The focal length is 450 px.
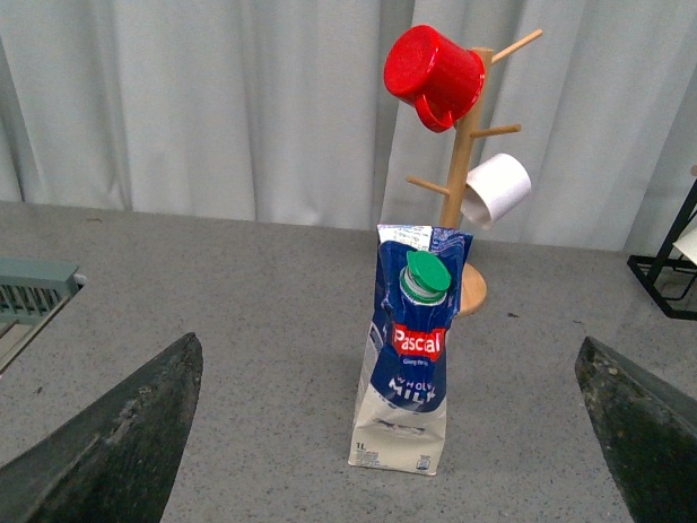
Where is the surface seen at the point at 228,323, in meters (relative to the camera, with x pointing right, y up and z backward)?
(-0.137, -0.071, -0.516)

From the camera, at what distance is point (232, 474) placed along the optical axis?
14.25 inches

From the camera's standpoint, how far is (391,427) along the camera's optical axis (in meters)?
0.328

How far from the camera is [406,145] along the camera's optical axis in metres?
0.622

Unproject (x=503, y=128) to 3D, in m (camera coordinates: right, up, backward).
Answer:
(0.150, 0.129, -0.438)

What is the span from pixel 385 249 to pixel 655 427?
0.745 feet

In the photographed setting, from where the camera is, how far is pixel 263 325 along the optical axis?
516 mm

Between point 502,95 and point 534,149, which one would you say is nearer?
point 502,95

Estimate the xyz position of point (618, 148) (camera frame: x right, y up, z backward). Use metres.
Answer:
(0.373, 0.156, -0.622)

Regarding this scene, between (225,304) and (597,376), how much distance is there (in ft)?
1.627

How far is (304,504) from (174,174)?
0.529 m

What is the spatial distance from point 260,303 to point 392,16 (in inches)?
15.64

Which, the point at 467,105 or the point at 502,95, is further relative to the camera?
the point at 502,95

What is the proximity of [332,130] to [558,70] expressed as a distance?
30.0 centimetres

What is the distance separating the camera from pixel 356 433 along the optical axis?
35.1cm

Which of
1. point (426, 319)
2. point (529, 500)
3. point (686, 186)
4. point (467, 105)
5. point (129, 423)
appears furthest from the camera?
point (686, 186)

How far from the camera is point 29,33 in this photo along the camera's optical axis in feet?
1.949

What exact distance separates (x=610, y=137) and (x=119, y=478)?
704 millimetres

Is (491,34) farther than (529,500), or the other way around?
(491,34)

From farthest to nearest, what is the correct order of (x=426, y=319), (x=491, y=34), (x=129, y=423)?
(x=491, y=34)
(x=426, y=319)
(x=129, y=423)

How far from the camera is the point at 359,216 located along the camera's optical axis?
706 mm

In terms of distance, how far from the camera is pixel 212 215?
727 mm

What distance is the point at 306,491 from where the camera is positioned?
1.163ft
